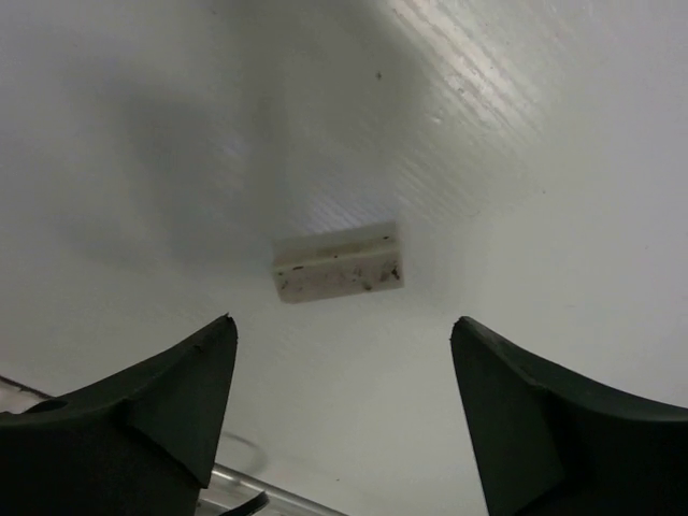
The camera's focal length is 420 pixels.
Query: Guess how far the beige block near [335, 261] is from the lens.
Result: I'd estimate 17.3 centimeters.
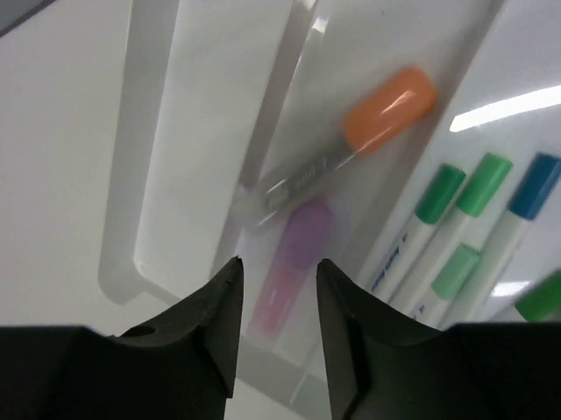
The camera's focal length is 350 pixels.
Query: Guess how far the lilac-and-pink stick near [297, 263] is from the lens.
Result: I'd estimate 22.2 centimeters.
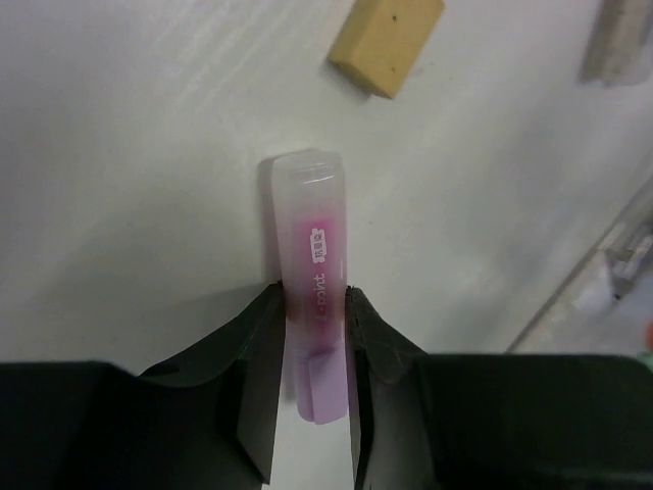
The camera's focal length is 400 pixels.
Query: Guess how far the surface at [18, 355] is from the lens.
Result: I'd estimate 10.8 centimeters.
